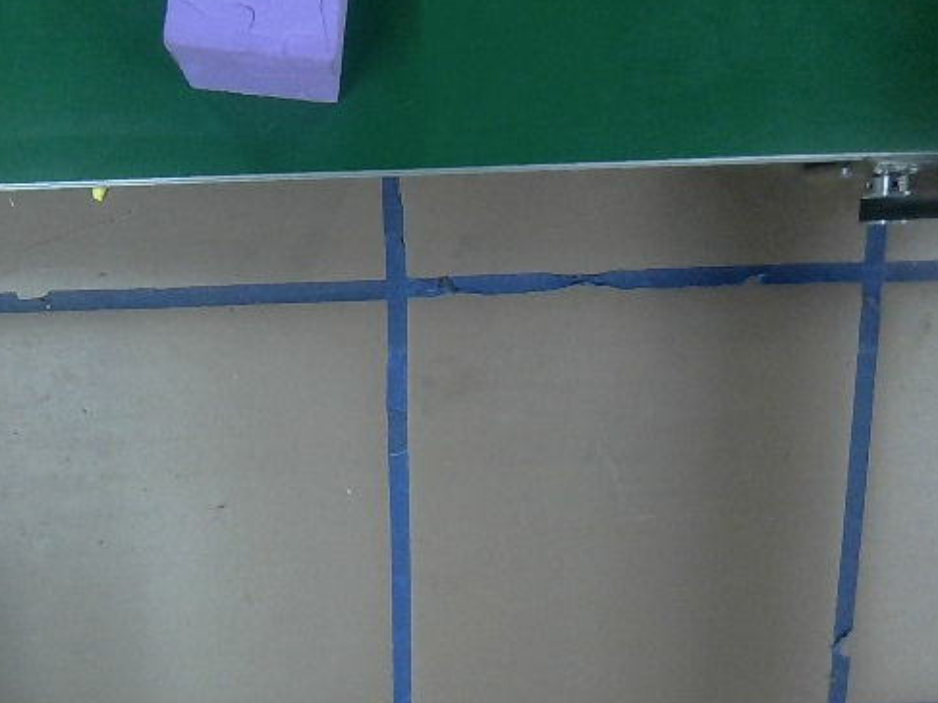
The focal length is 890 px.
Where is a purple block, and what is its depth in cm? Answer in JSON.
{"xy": [261, 35], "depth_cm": 31.6}
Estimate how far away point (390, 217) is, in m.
0.444
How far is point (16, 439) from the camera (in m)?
0.466
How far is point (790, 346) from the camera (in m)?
0.455
